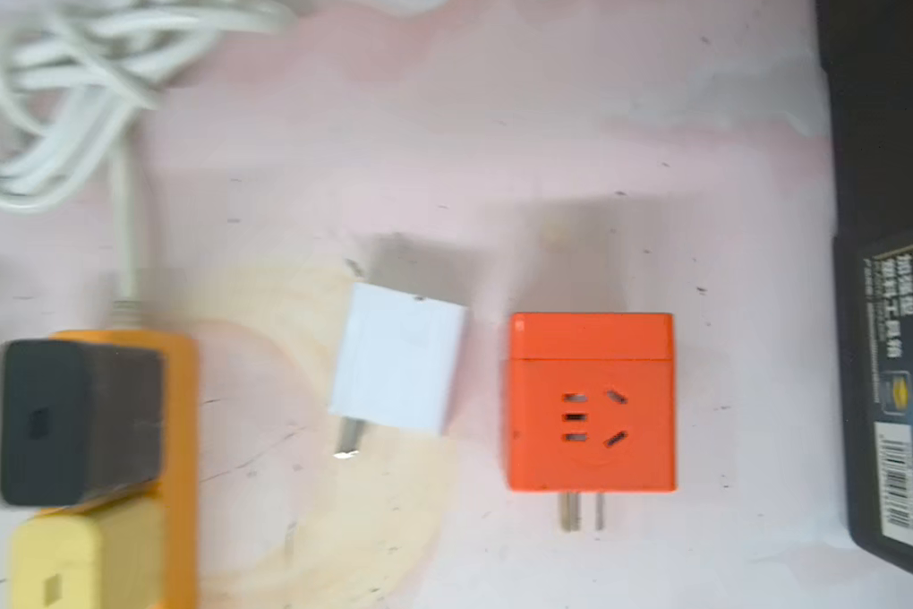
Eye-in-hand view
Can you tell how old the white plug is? No, a photo can't show that.
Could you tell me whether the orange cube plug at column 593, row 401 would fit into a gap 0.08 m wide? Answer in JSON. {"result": true}
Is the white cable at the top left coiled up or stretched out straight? Mostly coiled up.
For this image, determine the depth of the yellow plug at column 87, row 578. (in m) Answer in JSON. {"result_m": 0.193}
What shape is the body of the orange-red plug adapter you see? Its body is boxy, with a nearly square face.
